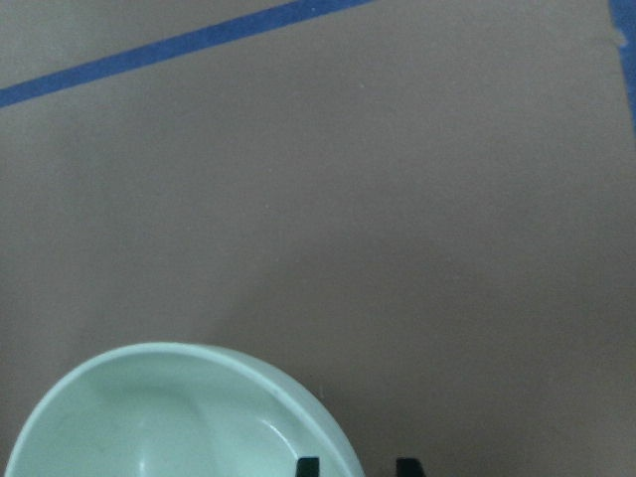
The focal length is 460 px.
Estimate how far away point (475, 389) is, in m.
0.175
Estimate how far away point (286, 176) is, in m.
0.199
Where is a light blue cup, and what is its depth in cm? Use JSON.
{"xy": [157, 409], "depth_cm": 18.9}
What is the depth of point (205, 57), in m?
0.213
